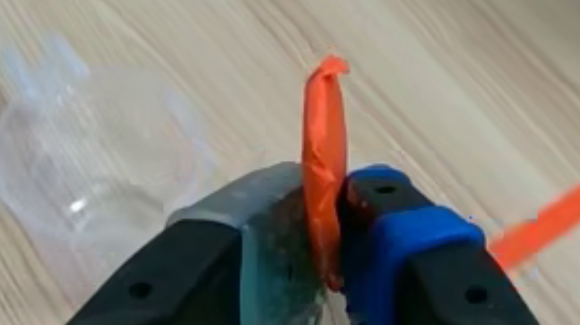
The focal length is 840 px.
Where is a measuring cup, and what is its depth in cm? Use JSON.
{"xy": [96, 154], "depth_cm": 45.6}
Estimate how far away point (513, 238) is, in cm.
49.5
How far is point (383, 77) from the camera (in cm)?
54.3
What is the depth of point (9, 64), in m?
0.484
